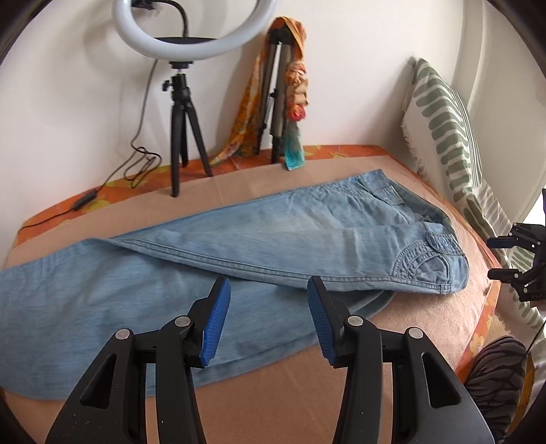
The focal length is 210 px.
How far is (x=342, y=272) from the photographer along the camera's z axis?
0.26m

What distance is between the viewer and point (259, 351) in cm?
18.0

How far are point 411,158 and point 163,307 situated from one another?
0.91m

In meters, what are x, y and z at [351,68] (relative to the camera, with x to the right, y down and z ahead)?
(0.237, -0.455, 0.441)

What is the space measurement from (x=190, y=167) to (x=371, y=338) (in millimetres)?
436

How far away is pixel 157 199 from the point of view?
1.074ft

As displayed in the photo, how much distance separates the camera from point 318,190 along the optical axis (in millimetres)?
380

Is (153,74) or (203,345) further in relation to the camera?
(153,74)

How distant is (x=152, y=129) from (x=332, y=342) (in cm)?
43.5

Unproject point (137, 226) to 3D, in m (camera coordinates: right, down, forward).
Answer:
(-0.203, -0.001, 0.281)

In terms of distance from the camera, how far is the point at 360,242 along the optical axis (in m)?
0.29

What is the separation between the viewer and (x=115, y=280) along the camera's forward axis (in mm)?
198

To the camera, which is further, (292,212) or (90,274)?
(292,212)

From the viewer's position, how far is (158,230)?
0.26m

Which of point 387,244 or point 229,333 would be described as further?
point 387,244

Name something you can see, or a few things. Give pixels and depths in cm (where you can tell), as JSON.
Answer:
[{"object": "bed", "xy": [307, 393], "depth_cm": 16.1}, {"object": "jeans", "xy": [273, 239], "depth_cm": 27.9}, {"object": "striped pillow", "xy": [454, 143]}, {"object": "black tripod", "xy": [181, 112], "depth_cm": 27.0}, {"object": "orange scarf", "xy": [290, 85], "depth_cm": 32.1}]

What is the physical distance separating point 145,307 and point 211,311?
0.16m

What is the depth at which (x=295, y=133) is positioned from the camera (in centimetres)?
40.1
